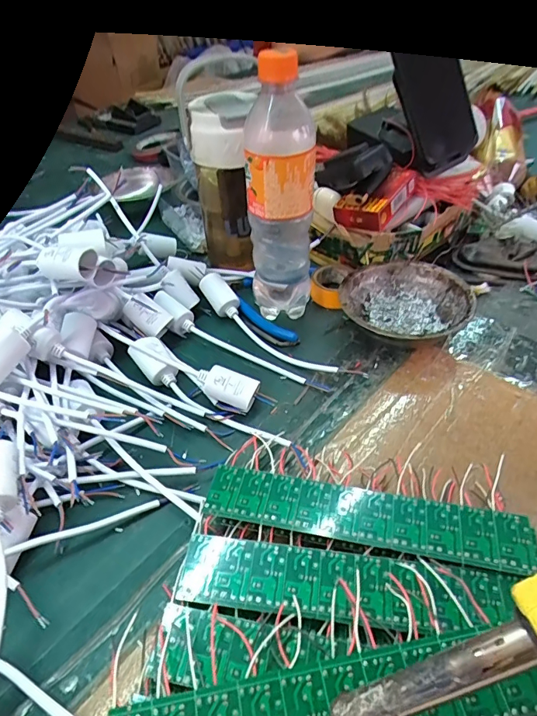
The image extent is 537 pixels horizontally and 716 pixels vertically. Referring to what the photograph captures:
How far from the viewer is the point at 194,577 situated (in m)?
0.275

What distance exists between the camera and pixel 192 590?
0.885 ft

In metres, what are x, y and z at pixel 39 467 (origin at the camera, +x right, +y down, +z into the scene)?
(-0.168, 0.081, 0.337)

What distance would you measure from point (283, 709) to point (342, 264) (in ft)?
1.394

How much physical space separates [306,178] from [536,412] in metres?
0.279

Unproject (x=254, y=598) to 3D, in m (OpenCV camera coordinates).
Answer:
(-0.008, 0.138, 0.265)

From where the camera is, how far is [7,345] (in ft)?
1.169

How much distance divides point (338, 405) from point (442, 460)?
3.81 inches

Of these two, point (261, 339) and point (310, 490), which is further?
point (261, 339)

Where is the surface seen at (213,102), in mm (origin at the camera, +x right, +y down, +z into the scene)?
(-53, -250, 449)

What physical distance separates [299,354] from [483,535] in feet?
0.768

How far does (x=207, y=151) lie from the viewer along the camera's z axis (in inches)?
17.47

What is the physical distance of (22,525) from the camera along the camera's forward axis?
313 mm

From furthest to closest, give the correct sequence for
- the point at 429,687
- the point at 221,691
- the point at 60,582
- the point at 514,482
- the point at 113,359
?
1. the point at 113,359
2. the point at 514,482
3. the point at 60,582
4. the point at 221,691
5. the point at 429,687

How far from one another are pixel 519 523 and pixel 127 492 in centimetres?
27.2

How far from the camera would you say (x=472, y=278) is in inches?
21.39

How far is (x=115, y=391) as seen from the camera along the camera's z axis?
0.416m

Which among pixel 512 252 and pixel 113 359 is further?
pixel 512 252

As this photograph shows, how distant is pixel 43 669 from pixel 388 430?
0.935 ft

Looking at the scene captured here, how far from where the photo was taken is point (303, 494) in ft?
1.020

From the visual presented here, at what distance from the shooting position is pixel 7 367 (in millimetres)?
358

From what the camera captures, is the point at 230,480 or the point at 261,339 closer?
the point at 230,480

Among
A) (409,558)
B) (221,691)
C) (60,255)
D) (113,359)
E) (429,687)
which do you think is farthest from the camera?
(113,359)
